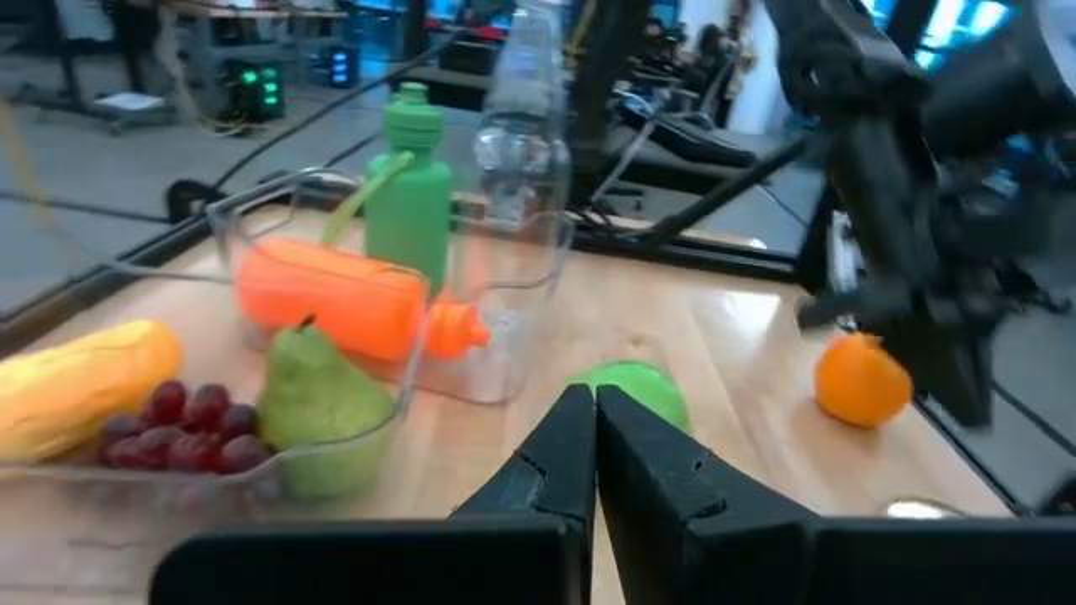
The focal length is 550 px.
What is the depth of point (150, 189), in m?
2.81
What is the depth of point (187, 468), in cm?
24.6
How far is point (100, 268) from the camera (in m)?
0.47
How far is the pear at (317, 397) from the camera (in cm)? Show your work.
True span ≈ 9.9 cm
Edge pixels: (283, 329), (362, 488)
Span in the image = √((362 - 283)² + (488 - 329)²) = 178 px
Depth = focal length × true span / span in the image = 550 × 9.9 / 178 = 30.6 cm
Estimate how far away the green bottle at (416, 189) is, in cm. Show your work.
True span ≈ 5.6 cm
Edge pixels: (379, 189), (451, 189)
Span in the image = 451 - 379 = 72 px
Depth = focal length × true span / span in the image = 550 × 5.6 / 72 = 42.8 cm
